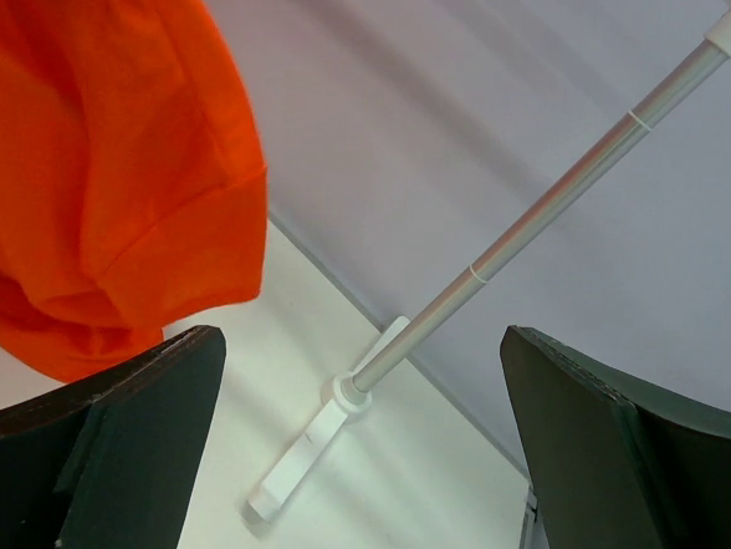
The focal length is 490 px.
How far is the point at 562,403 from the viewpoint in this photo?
10.5cm

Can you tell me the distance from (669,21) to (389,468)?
564 millimetres

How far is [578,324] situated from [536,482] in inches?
22.53

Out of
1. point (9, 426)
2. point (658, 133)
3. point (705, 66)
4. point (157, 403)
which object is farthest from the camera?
point (658, 133)

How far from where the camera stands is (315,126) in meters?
0.666

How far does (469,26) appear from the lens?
54.6 cm

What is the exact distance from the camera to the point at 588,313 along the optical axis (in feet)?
2.071

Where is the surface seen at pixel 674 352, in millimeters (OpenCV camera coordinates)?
(385, 98, 610)

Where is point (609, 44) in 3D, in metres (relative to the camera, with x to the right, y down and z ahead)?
(0.254, -0.239, 0.504)

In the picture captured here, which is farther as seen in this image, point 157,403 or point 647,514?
point 157,403

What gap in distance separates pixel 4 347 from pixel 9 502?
43.9 centimetres

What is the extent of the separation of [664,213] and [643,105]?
0.814 feet

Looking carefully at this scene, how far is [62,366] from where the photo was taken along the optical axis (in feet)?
1.390

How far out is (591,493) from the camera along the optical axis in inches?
3.64

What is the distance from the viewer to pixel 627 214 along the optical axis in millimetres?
565

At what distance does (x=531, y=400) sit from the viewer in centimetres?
12.4

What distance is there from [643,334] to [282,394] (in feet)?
1.481

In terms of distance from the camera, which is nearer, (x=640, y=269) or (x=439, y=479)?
(x=640, y=269)

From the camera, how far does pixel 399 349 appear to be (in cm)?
52.6

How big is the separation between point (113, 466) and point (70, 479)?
0.013 m

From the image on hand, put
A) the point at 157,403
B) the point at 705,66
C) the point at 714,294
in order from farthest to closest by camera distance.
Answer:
the point at 714,294, the point at 705,66, the point at 157,403

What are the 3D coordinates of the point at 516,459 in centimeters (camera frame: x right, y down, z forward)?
(23.3, 28.6, 75.8)

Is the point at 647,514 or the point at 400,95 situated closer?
the point at 647,514
